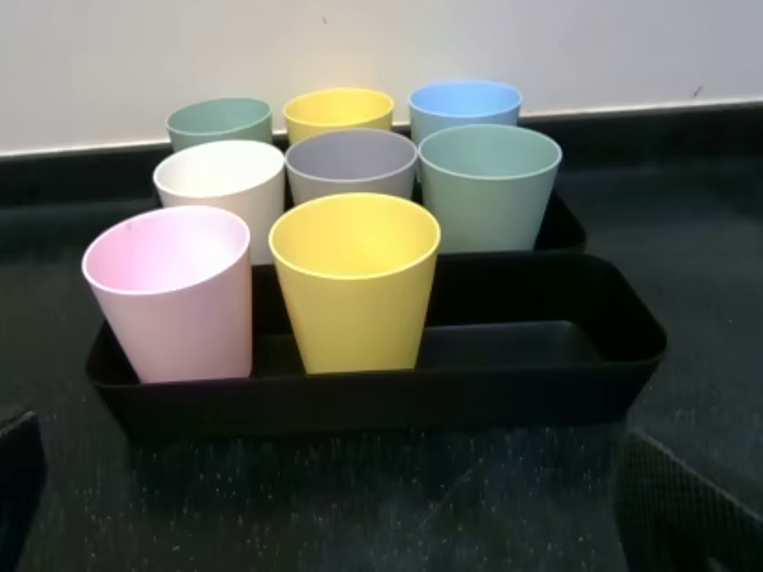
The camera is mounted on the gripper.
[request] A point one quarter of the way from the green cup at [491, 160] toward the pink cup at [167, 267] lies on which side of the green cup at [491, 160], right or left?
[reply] left
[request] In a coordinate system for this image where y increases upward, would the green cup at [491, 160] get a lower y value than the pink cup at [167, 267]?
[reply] no
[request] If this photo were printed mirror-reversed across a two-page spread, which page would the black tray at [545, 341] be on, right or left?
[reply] left
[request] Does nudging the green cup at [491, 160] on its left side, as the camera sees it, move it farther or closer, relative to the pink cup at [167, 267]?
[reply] farther
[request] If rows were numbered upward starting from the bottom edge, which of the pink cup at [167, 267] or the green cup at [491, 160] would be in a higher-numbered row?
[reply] the green cup
